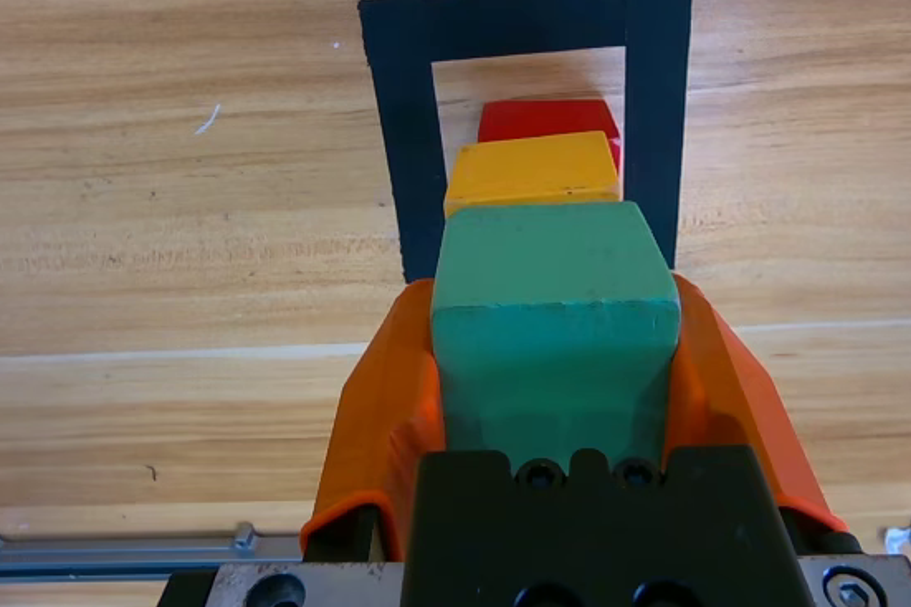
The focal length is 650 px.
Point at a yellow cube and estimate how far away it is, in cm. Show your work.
Location: (531, 171)
Endpoints: (451, 180), (614, 164)
Size in the image = √((614 - 451)² + (180 - 164)²) = 164 px
True size ≈ 3.9 cm
Distance from the camera = focal length · true size / size in the image = 650 · 3.9 / 164 = 15.5 cm
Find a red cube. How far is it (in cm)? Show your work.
Location: (548, 118)
Endpoints: (484, 109), (618, 136)
Size in the image = √((618 - 484)² + (136 - 109)²) = 137 px
True size ≈ 4.5 cm
Distance from the camera = focal length · true size / size in the image = 650 · 4.5 / 137 = 21.4 cm
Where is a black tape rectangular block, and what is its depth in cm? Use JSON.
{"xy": [658, 76], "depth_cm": 21.0}
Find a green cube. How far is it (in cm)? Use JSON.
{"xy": [551, 316], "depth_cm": 11.1}
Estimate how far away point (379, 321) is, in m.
0.26
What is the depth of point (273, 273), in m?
0.25
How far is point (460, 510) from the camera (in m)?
0.07
